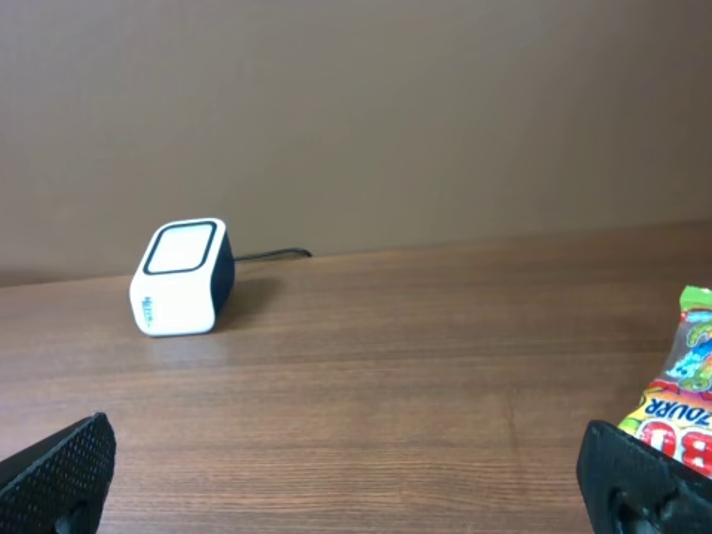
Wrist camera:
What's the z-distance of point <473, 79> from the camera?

Point <473, 79> sits about 0.530 m away.

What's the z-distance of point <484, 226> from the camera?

Point <484, 226> sits about 0.610 m away.

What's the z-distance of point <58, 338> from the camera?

Point <58, 338> sits about 0.530 m away.

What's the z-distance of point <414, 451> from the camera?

Point <414, 451> sits about 0.324 m away.

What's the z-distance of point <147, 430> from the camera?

Point <147, 430> sits about 0.376 m away.

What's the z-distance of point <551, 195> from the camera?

Point <551, 195> sits about 0.585 m away.

